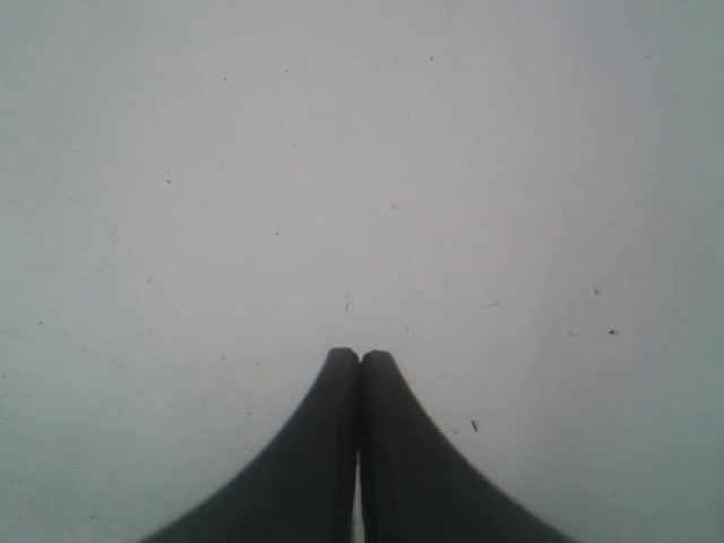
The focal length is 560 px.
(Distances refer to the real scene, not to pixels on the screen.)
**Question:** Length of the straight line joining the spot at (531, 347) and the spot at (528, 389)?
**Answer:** approx. 0.7 in

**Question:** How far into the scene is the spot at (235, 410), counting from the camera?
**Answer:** approx. 9.5 in

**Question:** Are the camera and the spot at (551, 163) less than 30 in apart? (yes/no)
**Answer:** yes

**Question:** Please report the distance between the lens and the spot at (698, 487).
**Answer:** approx. 9.4 in

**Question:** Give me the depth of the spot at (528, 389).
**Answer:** approx. 9.7 in

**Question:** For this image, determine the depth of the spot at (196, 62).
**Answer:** approx. 10.9 in

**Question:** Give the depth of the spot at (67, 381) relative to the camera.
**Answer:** approx. 9.5 in

